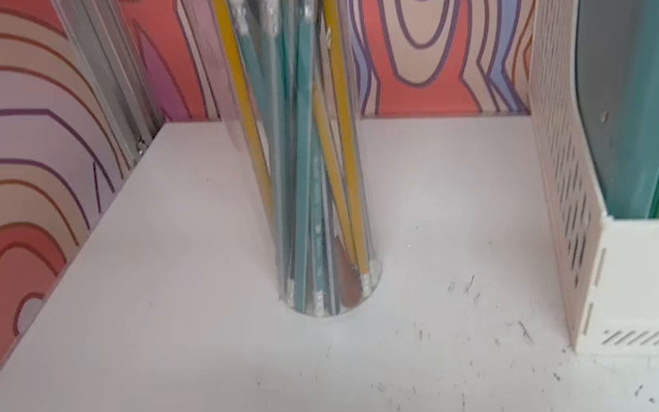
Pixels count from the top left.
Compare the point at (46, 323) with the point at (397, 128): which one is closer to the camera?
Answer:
point at (46, 323)
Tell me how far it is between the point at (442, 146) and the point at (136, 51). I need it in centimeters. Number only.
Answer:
29.0
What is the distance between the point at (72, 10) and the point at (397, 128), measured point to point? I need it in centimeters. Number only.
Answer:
28.1
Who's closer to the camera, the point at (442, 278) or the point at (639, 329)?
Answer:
point at (639, 329)
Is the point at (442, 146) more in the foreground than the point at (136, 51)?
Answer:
yes
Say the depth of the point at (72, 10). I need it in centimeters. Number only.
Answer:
47.4
